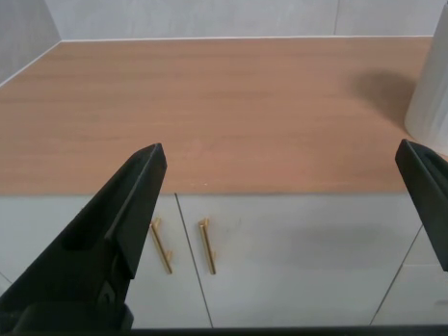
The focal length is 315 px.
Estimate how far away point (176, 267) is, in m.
0.599
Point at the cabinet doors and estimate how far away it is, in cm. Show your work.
Location: (288, 269)
Opposite edges: (195, 261), (402, 259)
Apparent span = sqrt((402 - 195)^2 + (261 - 259)^2) = 207 px
Actual span ≈ 38.5 cm
Distance = focal length * actual span / apparent span = 315 * 38.5 / 207 = 58.6 cm
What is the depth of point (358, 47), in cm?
80.1
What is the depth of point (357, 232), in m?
0.513
